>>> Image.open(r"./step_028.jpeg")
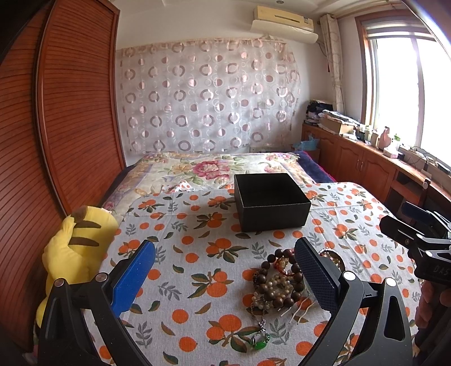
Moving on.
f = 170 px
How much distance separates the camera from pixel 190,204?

Looks like 38.7 cm.

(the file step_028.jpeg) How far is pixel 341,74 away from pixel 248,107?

About 137.2 cm.

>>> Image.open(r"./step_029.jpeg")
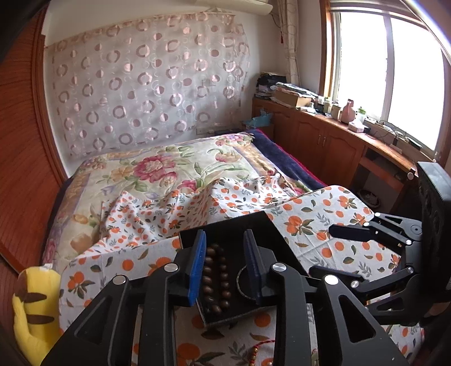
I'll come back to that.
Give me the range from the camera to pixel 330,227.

I'd say 17.4 cm.

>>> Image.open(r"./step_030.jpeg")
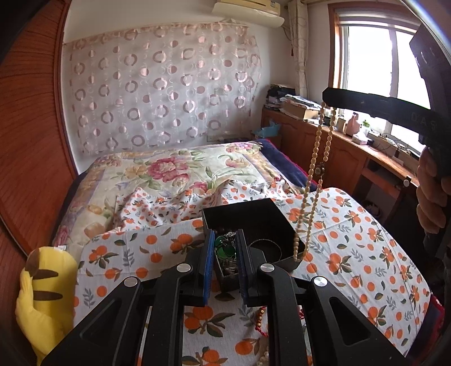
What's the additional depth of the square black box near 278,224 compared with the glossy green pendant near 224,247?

Close to 15.8 cm.

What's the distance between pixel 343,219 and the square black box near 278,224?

Approximately 20.2 cm.

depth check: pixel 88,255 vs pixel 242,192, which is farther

Pixel 242,192 is deeper.

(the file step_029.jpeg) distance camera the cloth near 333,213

Roughly 32.1 cm from the viewpoint.

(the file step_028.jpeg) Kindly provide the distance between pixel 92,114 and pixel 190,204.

roughly 93.0 cm

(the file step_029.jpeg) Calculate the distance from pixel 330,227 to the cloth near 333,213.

~18.2 cm

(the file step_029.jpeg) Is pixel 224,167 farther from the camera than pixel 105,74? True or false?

False.

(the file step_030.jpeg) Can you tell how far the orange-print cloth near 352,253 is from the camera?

The orange-print cloth near 352,253 sits about 26.3 cm away.

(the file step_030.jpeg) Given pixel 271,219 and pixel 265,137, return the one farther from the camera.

Probably pixel 265,137.

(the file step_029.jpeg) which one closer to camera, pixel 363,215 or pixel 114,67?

It's pixel 363,215.

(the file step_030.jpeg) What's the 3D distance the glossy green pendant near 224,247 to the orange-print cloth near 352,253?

It's about 30.2 cm.

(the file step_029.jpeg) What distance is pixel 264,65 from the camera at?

The depth is 175.0 cm.

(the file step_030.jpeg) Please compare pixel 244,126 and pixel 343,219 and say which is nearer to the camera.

Pretty sure it's pixel 343,219.

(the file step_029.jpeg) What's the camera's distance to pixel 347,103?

Maybe 110.5 cm.

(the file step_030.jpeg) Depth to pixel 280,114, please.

182.0 cm, roughly.

